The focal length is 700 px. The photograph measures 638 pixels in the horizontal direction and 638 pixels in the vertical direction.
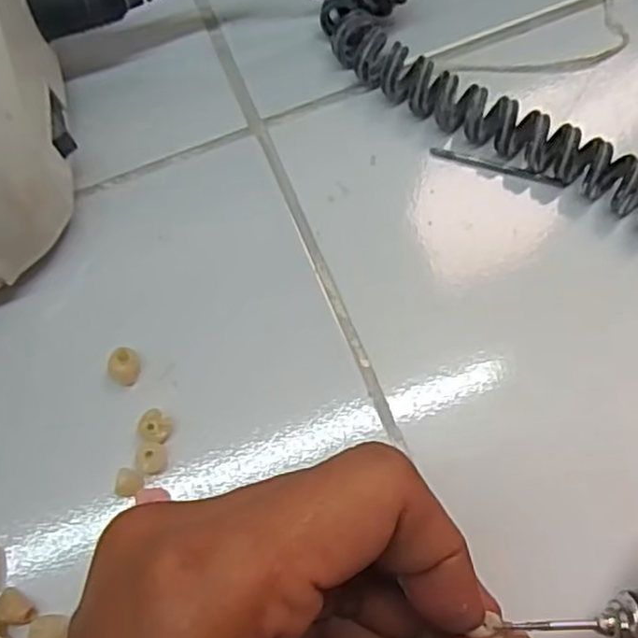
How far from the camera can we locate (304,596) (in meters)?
0.131

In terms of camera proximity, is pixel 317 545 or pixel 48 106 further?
pixel 48 106

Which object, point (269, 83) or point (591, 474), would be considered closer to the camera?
point (591, 474)

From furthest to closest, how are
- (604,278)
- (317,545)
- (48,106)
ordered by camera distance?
(604,278), (48,106), (317,545)

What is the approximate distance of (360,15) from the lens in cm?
24.1

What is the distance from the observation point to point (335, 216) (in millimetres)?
237

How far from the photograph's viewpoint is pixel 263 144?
244 mm

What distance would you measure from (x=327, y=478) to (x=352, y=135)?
138 millimetres

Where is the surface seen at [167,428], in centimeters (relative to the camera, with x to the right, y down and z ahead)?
(-4.6, 3.4, 20.8)

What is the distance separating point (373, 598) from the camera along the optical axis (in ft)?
0.569

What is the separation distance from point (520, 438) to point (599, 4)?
0.153 metres

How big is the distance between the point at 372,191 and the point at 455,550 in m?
0.128

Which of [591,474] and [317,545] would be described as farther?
[591,474]

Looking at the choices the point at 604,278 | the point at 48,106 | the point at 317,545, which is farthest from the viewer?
the point at 604,278

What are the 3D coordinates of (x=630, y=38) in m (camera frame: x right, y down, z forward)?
(0.105, -0.092, 0.259)

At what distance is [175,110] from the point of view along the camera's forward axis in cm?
24.6

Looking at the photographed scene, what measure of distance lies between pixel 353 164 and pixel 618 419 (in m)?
0.120

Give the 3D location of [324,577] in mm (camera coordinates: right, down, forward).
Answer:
(1, 52, 133)

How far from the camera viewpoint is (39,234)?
0.210 m

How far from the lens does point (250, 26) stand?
0.840 feet

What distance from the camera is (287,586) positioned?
5.08 inches

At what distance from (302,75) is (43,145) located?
92 mm

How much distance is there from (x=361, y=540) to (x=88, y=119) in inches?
6.80
